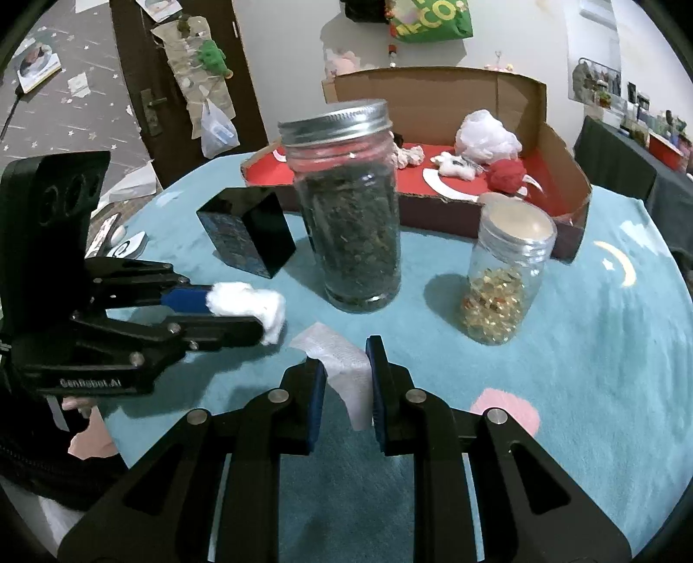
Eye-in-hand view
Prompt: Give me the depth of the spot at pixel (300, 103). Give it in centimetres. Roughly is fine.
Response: I'd say 131 cm.

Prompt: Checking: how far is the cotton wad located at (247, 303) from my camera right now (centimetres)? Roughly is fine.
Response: Maybe 14 cm.

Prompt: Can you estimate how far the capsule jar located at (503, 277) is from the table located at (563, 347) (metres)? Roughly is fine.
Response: Estimated: 0.08 m.

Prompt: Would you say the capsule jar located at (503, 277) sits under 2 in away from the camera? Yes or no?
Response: no

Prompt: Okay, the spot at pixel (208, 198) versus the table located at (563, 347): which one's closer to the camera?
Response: The closer one is the table located at (563, 347).

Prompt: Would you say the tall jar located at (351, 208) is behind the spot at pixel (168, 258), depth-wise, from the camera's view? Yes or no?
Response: no

